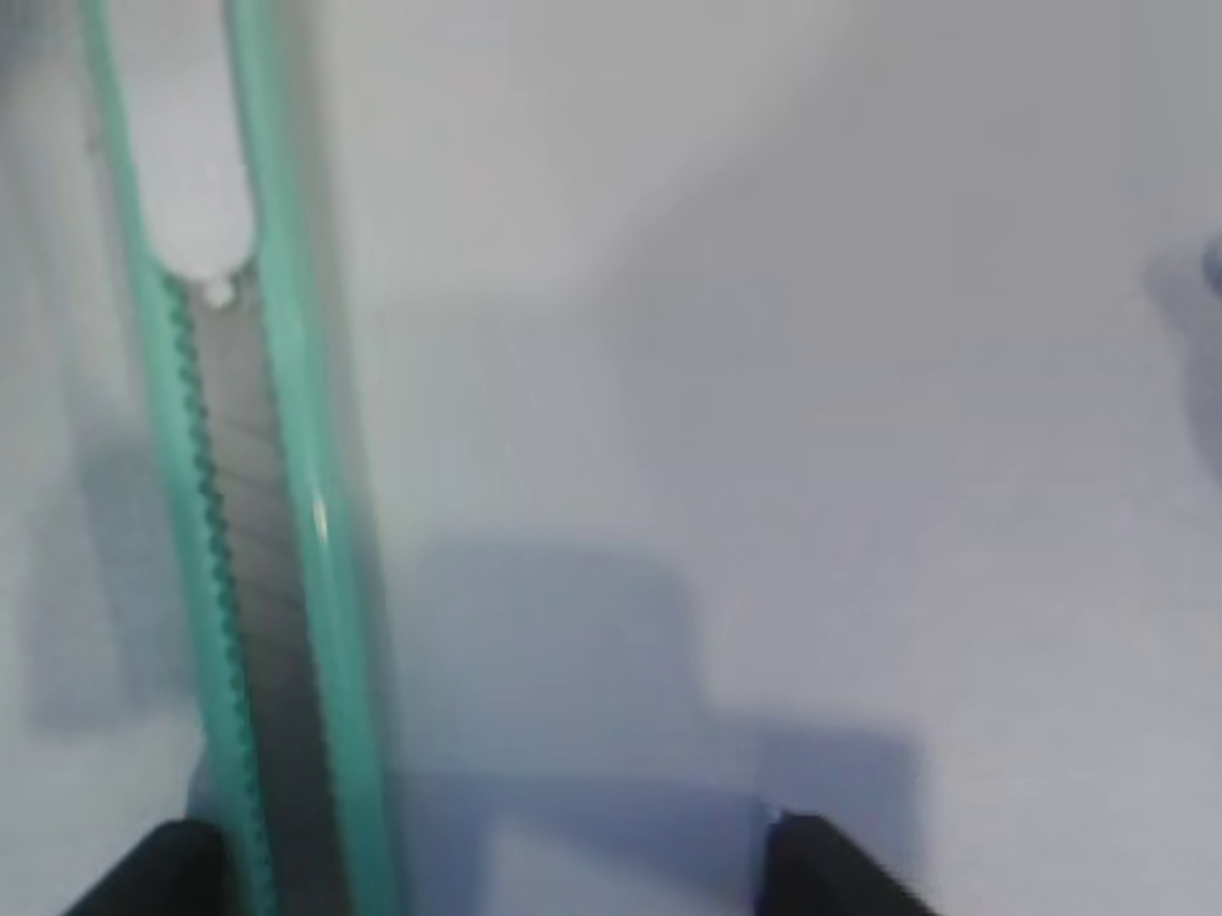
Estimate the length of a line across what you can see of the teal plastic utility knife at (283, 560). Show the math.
Real size ~ 1.5 cm
Edge pixels: (185, 576), (352, 550)
Size in the image = sqrt((352 - 185)**2 + (576 - 550)**2) = 169 px
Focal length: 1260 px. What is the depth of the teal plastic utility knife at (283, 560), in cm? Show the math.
Distance = focal length * real size / size in the image = 1260 * 1.5 / 169 = 11.2 cm
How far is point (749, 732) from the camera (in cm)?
12.1
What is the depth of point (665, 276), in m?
0.115
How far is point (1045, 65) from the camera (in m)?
0.111
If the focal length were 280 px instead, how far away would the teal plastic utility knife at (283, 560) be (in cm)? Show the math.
Distance = focal length * real size / size in the image = 280 * 1.5 / 169 = 2.5 cm
